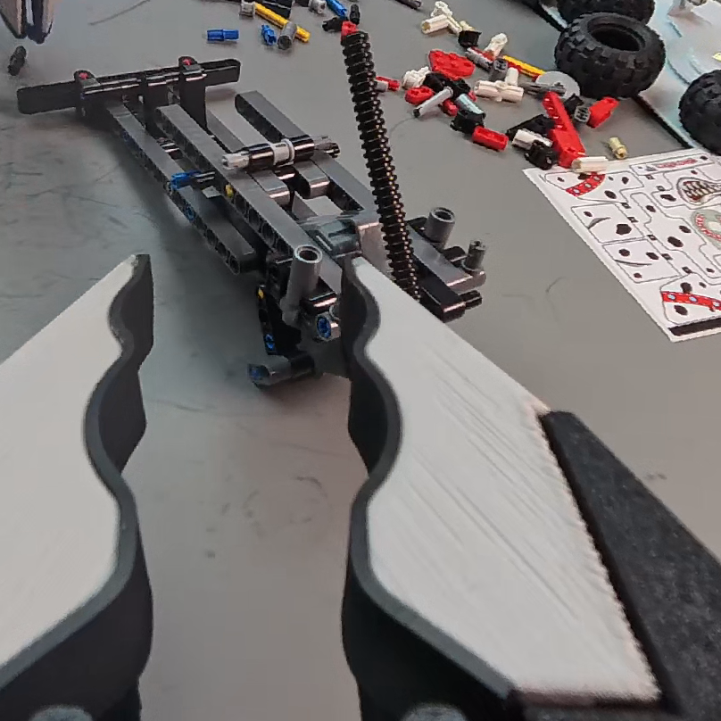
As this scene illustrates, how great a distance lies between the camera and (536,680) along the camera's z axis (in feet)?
0.223

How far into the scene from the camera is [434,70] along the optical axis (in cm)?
38.7

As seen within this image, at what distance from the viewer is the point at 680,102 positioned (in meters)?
0.410

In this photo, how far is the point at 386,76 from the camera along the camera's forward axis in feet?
1.225

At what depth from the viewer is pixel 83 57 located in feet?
1.018

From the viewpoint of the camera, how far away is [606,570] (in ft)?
0.260
